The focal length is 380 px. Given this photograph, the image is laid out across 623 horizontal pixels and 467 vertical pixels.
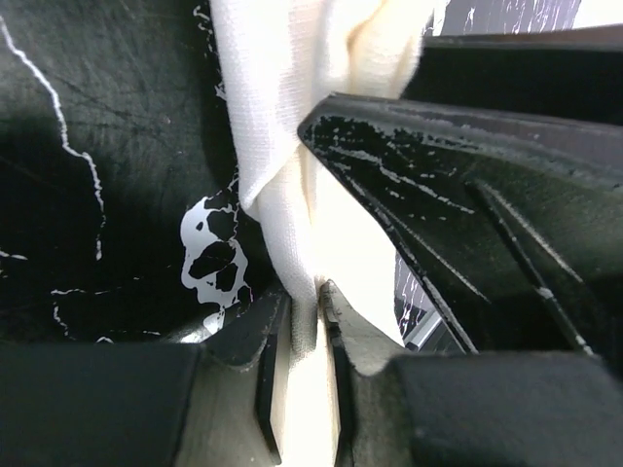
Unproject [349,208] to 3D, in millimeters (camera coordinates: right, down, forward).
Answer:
(14, -10, 140)

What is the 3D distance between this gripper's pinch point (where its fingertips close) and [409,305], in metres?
0.192

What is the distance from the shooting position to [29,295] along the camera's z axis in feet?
0.262

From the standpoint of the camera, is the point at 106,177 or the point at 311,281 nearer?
the point at 106,177

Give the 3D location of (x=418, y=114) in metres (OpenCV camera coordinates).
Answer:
(0.019, -0.023, 0.069)

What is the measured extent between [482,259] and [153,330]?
9.0 centimetres

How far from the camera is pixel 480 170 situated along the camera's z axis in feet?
0.219

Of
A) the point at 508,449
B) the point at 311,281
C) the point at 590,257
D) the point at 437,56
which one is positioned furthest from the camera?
the point at 311,281

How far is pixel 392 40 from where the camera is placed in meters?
0.092

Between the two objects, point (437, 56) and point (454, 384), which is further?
point (437, 56)

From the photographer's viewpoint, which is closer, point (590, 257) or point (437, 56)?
point (590, 257)

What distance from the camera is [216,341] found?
0.273ft

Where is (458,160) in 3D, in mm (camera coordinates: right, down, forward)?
(26, -14, 68)

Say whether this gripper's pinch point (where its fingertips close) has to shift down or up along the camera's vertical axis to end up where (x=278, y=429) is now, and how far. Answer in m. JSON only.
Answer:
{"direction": "down", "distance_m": 0.028}

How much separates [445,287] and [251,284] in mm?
73

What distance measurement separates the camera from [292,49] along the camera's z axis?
96mm

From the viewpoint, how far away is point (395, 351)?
0.263ft

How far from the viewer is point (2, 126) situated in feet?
0.219

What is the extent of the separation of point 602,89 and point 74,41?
10.7 centimetres

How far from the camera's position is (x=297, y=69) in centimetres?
9.8

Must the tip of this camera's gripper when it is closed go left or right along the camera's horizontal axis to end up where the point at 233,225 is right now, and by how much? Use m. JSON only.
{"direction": "left", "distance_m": 0.023}

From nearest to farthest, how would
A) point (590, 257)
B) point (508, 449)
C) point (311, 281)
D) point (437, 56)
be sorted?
point (508, 449)
point (590, 257)
point (437, 56)
point (311, 281)

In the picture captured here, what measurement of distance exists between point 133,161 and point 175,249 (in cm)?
2.8

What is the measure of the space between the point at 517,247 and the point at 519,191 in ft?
0.043

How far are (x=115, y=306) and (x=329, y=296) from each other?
0.199 feet

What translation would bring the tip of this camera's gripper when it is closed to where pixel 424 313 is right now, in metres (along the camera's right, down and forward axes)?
(0.113, 0.057, 0.226)

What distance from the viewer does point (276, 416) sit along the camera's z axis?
0.285ft
